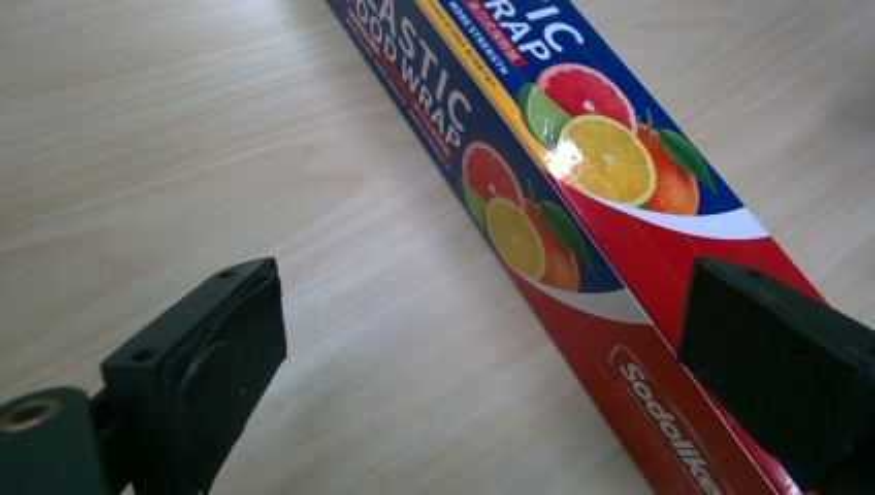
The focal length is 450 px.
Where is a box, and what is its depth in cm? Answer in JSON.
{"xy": [597, 199], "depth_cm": 12.5}
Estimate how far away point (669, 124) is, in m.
0.14
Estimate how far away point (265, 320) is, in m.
0.09
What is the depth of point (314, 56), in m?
0.19
